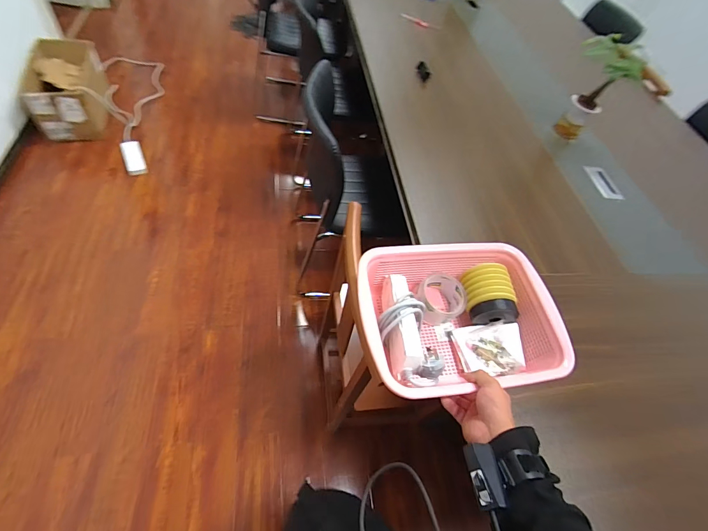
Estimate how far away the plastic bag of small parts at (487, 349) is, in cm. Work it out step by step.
Edge pixels: (455, 349), (523, 349)
True span ≈ 12.4 cm
Span in the image = 523 - 455 = 68 px
Focal length ≈ 360 px
Depth = focal length · true span / span in the image = 360 · 12.4 / 68 = 65.6 cm
